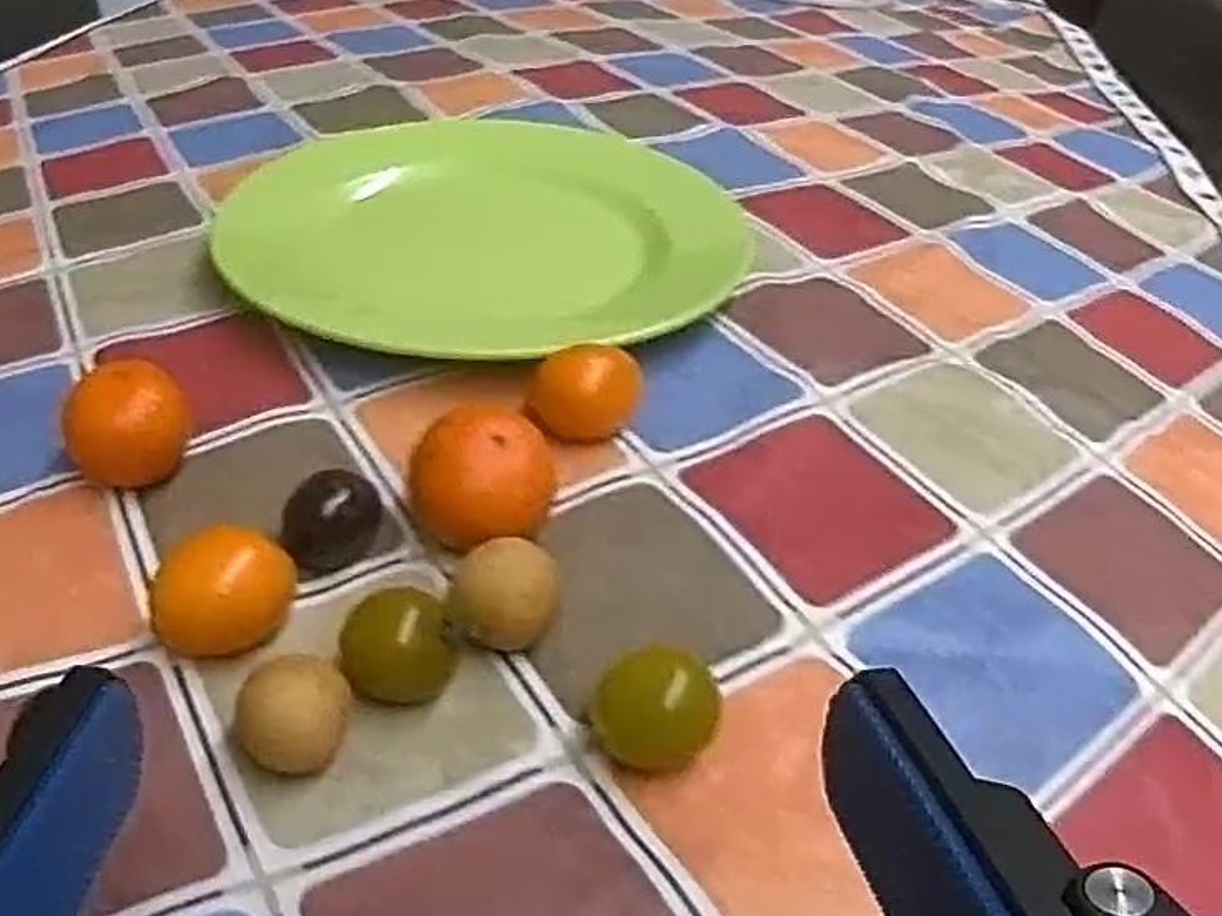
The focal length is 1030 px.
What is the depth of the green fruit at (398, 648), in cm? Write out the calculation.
Real size ~ 2.8 cm
Edge pixels: (376, 592), (421, 705)
Size in pixels = sqrt((421 - 376)**2 + (705 - 592)**2) = 122 px
Depth = focal length * real size / size in pixels = 1030 * 2.8 / 122 = 23.6 cm
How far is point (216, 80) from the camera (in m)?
0.64
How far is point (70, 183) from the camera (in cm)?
49.6
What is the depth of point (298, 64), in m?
0.67
